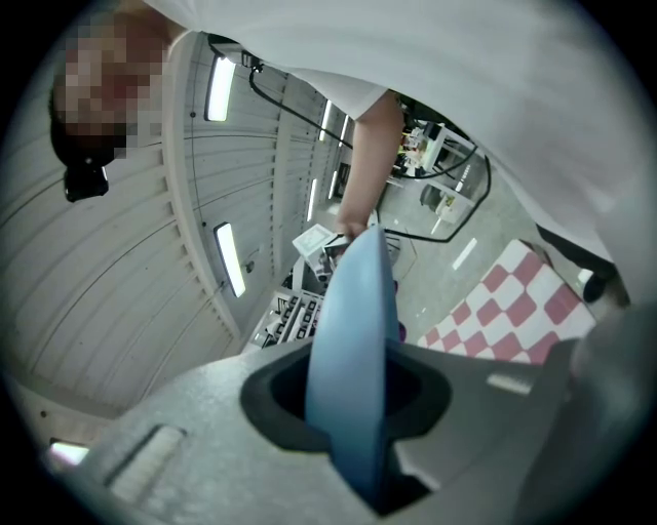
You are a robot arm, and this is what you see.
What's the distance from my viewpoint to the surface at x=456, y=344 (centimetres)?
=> 43 centimeters
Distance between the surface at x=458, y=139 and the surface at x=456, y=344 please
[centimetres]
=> 163 centimeters
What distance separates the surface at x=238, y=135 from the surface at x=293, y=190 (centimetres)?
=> 190 centimeters
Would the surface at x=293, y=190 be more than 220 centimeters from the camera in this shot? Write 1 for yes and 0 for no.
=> 1
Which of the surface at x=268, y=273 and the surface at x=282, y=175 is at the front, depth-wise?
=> the surface at x=282, y=175
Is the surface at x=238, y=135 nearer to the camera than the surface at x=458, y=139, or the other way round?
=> the surface at x=458, y=139
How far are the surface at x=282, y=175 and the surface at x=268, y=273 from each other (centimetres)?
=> 225 centimeters
